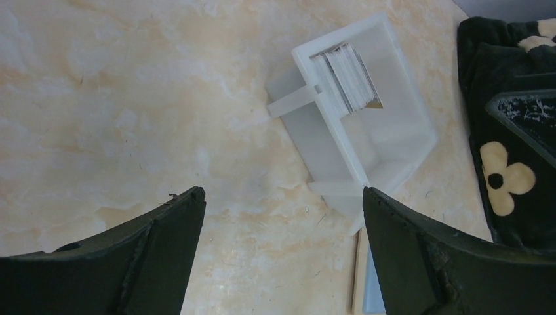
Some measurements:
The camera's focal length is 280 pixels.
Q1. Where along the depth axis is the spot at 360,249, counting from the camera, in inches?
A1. 12.7 inches.

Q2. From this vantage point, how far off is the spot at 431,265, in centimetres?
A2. 7.9 centimetres.

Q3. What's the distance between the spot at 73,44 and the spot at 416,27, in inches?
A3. 16.9 inches.

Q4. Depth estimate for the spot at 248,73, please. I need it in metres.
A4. 0.276 metres.

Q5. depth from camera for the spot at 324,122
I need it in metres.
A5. 0.234 metres.

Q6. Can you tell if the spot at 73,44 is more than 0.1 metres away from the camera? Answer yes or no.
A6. Yes.

